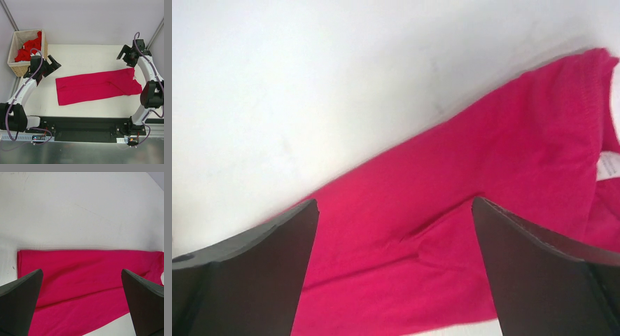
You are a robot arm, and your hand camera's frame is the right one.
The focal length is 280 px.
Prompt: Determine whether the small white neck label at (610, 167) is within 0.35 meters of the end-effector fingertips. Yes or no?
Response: yes

